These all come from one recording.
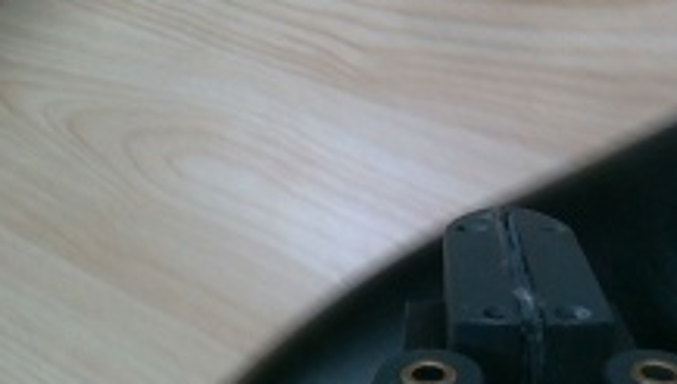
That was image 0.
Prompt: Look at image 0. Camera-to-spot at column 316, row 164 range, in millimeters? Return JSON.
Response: {"estimate_mm": 224}

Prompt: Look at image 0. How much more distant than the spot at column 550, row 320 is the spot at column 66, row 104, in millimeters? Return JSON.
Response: {"estimate_mm": 200}

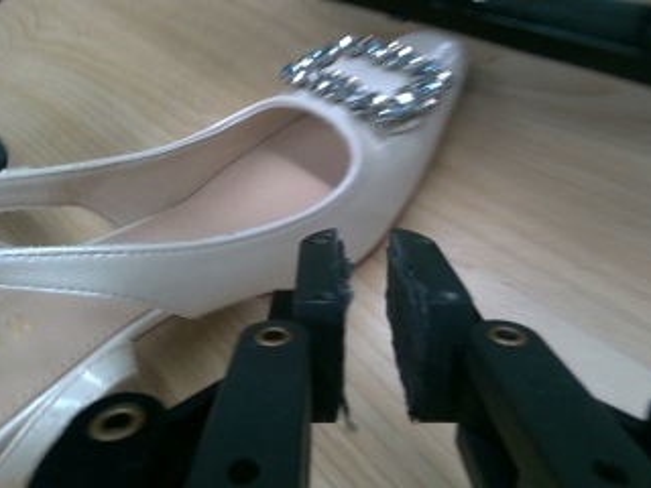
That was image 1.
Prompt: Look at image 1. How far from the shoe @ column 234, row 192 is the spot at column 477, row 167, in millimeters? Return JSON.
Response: {"estimate_mm": 97}

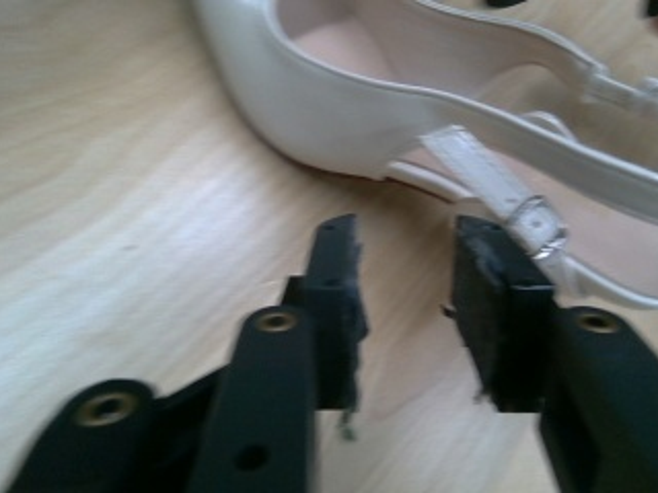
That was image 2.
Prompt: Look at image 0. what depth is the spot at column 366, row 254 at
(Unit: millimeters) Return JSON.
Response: {"estimate_mm": 201}

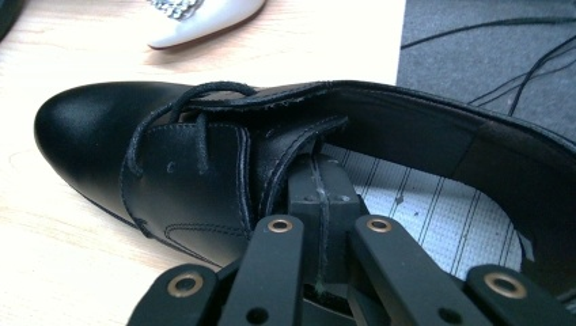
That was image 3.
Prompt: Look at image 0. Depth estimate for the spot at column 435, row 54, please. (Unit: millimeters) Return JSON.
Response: {"estimate_mm": 232}

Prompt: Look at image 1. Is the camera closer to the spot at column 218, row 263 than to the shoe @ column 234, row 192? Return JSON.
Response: {"estimate": true}

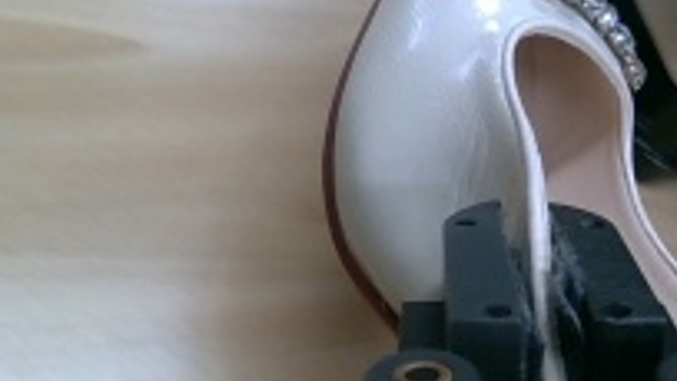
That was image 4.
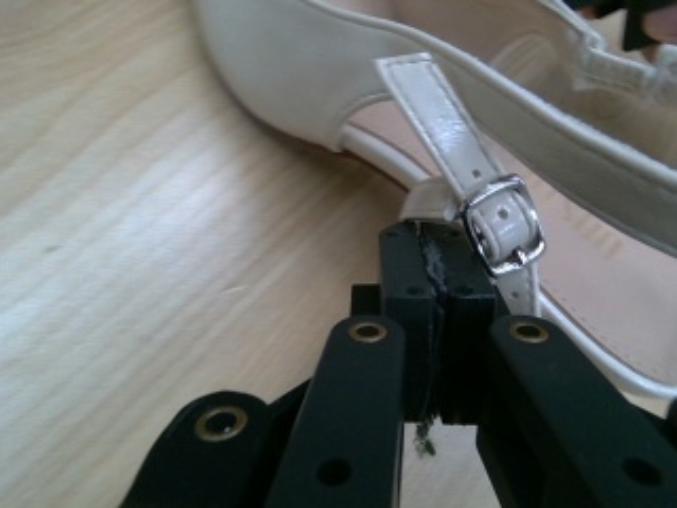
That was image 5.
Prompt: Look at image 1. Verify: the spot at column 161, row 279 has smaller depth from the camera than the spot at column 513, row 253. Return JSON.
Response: {"estimate": true}

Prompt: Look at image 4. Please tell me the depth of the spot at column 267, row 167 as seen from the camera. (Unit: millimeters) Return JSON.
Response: {"estimate_mm": 206}

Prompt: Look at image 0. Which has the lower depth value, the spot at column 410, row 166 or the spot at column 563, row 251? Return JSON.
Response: {"estimate": "spot at column 563, row 251"}

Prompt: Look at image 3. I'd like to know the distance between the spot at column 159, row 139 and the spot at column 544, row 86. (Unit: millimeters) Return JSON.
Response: {"estimate_mm": 1237}

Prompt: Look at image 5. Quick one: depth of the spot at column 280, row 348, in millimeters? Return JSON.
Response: {"estimate_mm": 131}

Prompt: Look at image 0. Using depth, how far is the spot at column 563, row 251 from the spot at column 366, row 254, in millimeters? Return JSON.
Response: {"estimate_mm": 105}

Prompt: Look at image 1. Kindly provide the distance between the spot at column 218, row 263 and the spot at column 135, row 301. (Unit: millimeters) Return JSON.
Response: {"estimate_mm": 27}

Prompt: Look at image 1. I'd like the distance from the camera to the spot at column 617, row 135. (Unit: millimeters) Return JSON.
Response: {"estimate_mm": 161}

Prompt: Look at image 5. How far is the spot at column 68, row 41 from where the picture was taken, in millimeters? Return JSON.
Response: {"estimate_mm": 137}

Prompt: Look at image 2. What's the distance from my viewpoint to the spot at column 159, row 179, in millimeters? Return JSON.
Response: {"estimate_mm": 155}

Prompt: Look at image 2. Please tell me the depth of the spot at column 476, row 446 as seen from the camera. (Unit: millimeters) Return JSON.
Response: {"estimate_mm": 159}

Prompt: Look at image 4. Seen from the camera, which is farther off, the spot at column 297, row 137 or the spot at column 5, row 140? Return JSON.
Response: {"estimate": "spot at column 297, row 137"}

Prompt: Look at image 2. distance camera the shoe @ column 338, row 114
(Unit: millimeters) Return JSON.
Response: {"estimate_mm": 142}

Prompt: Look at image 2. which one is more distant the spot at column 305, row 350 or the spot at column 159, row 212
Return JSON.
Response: {"estimate": "spot at column 159, row 212"}

